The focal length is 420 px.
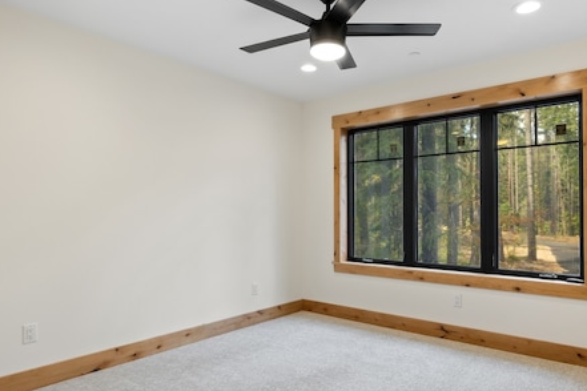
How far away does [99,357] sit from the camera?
336 cm

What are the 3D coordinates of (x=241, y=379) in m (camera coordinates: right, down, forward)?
(-0.37, 1.34, 3.05)

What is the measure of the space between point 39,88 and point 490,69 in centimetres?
365

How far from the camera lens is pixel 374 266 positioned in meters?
4.52

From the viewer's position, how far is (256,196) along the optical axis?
15.5ft

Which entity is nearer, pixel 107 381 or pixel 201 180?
pixel 107 381

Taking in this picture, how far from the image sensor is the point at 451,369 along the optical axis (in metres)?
3.12

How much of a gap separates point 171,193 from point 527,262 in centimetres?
328

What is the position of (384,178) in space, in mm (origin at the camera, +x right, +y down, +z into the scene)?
(1042, -185, 4752)

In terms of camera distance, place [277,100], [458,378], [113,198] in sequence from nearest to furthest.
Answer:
[458,378]
[113,198]
[277,100]

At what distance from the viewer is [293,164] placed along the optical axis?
5.21 metres

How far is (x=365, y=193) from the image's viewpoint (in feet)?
16.2

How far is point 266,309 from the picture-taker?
4724mm

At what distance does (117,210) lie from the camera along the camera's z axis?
11.7 ft

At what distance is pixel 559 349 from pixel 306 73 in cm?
334

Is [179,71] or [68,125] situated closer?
[68,125]

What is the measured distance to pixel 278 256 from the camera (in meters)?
4.95

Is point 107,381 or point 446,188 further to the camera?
point 446,188

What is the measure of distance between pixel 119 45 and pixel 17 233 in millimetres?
1665

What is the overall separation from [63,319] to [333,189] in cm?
294

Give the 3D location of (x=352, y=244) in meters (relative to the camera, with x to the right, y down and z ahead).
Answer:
(0.71, 0.58, 4.96)

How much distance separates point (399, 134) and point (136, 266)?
9.74 ft

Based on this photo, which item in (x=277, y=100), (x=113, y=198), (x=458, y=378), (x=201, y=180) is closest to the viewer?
(x=458, y=378)
